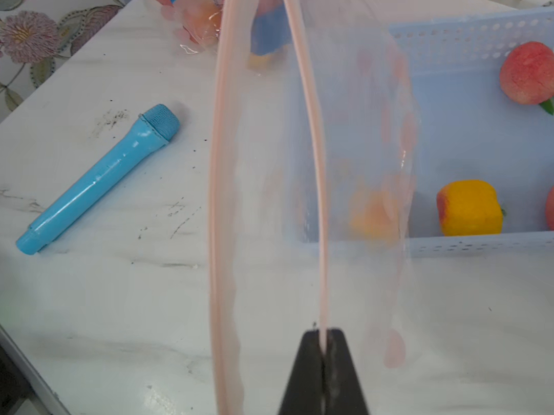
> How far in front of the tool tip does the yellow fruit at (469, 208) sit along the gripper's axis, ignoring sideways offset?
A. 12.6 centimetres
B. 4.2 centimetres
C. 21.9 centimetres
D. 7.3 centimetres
C.
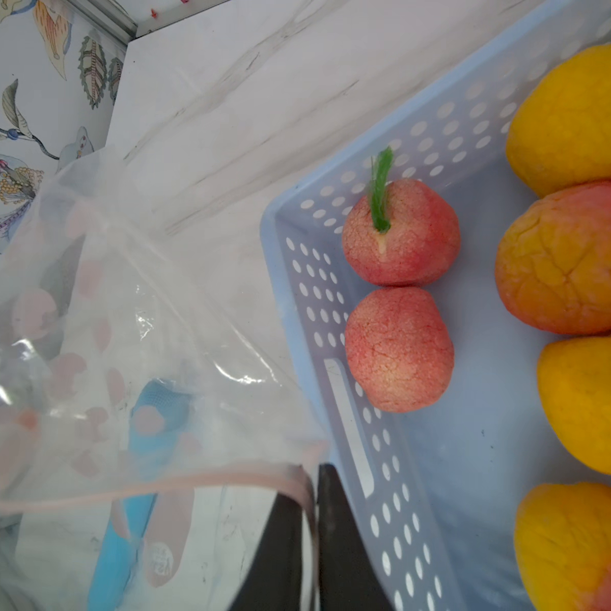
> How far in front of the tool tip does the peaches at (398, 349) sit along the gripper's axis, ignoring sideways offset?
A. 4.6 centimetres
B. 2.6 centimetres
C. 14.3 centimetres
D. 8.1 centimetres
D.
